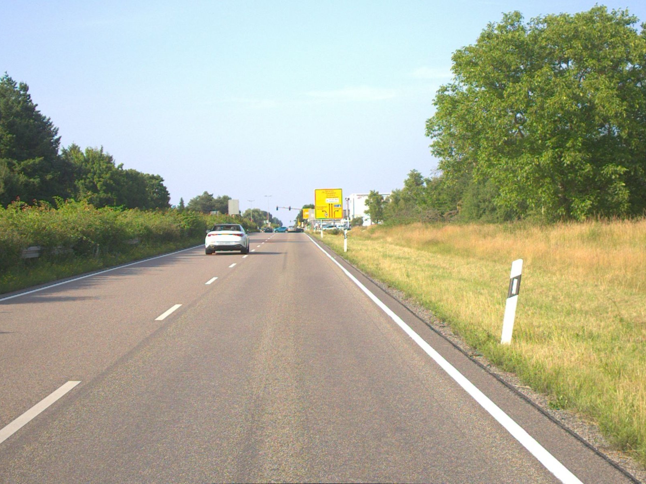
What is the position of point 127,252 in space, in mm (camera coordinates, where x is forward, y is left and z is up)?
(50612, 7170, -379)

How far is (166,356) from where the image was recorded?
50.5 ft

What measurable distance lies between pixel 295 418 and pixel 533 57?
50.4m

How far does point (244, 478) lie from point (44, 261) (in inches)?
1159

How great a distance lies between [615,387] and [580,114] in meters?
46.0

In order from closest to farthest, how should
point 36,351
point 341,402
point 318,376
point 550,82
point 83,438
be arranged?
point 83,438 → point 341,402 → point 318,376 → point 36,351 → point 550,82

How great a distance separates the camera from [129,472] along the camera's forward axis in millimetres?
8348

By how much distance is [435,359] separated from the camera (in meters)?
15.2

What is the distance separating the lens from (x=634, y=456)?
9.32 metres

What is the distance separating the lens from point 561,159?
58413 mm

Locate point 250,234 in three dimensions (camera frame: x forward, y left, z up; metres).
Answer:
(60.75, 3.17, 0.31)

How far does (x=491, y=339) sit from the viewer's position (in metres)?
17.2

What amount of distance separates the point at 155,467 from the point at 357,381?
4.71 meters

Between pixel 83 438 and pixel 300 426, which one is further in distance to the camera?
pixel 300 426

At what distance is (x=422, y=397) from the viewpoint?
12.0m

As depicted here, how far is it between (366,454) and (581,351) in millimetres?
6641

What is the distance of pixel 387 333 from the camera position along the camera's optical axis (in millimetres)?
18514

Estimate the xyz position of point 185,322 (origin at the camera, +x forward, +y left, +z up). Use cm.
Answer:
(2009, 199, -117)

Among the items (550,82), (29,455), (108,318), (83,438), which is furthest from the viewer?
(550,82)

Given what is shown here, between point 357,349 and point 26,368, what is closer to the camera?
point 26,368

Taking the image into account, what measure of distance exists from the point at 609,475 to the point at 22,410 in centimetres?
487

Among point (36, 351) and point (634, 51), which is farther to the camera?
point (634, 51)

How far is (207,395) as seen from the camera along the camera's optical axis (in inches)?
473
